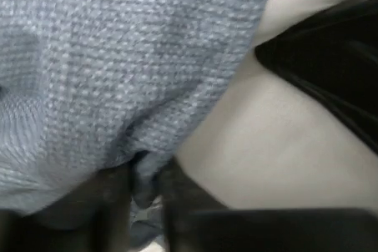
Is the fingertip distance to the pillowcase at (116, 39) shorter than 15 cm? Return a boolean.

True

